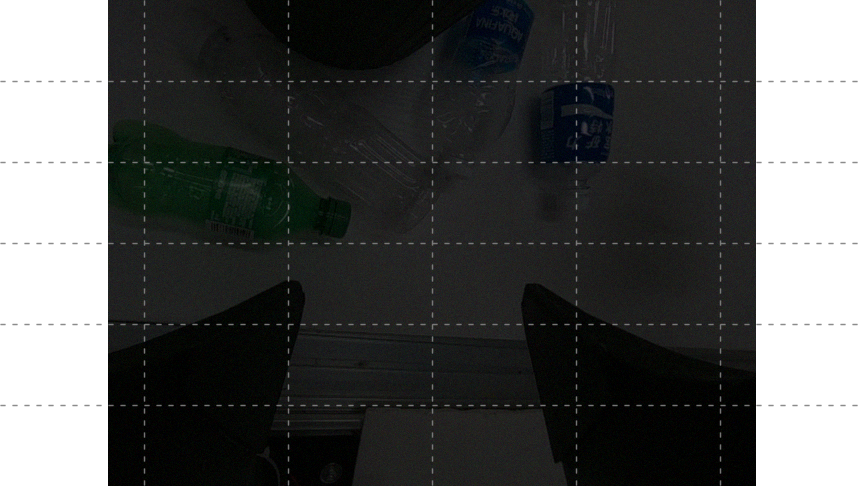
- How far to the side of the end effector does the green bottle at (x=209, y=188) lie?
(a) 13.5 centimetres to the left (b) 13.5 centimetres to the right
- (a) 13.5 centimetres to the left
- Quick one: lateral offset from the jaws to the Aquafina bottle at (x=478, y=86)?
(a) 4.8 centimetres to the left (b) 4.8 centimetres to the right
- (b) 4.8 centimetres to the right
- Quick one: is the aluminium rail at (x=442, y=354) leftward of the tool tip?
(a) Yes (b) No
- (b) No
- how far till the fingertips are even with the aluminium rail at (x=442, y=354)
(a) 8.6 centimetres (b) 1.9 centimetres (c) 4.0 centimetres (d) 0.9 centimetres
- (a) 8.6 centimetres
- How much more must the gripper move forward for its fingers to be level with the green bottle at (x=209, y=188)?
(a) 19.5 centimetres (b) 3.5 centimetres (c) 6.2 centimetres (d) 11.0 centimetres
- (d) 11.0 centimetres
